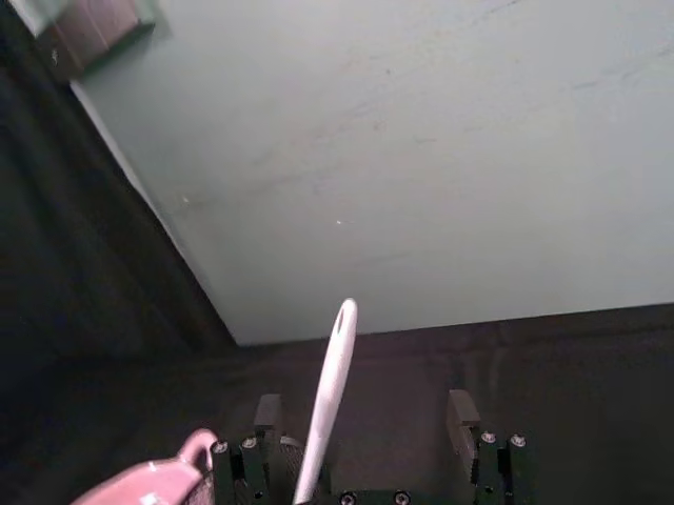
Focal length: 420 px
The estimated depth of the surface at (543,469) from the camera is 27.3 centimetres.
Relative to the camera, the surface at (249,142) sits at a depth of 76.8 centimetres.
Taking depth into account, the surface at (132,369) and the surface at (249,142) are 43.7 centimetres apart.
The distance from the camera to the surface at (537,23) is 53.0 centimetres.
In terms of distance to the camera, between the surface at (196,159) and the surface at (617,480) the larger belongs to the surface at (196,159).
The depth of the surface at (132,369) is 64.9 centimetres.
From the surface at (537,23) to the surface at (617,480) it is 52.5 centimetres.
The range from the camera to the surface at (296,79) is 67.8 centimetres.
